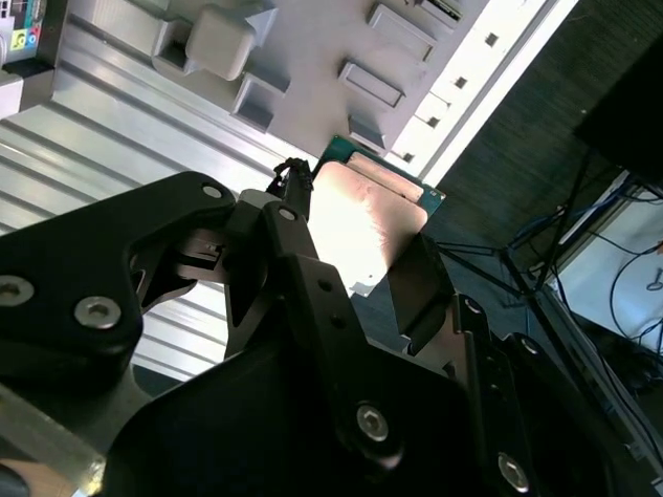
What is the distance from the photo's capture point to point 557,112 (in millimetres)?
1183

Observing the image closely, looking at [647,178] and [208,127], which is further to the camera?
[647,178]

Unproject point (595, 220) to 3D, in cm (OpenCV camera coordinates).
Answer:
(78.3, -8.3, 122.2)

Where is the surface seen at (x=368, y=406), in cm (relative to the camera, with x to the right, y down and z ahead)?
(0.6, 2.5, 6.6)

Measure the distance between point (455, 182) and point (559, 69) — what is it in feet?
1.345

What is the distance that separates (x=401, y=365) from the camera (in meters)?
0.087

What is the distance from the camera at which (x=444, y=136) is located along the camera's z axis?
383mm

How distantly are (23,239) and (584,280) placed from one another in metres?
1.543

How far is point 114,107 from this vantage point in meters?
0.370

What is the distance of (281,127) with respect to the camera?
0.374m

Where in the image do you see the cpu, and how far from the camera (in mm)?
(362,218), 147 mm

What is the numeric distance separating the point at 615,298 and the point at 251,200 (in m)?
1.607

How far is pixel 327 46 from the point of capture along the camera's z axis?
0.337m

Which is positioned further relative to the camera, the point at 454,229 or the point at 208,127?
the point at 454,229

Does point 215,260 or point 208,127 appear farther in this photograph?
point 208,127

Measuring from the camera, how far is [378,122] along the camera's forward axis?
0.370 meters

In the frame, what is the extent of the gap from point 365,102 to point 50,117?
0.288 m

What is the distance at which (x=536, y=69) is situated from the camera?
1118 millimetres
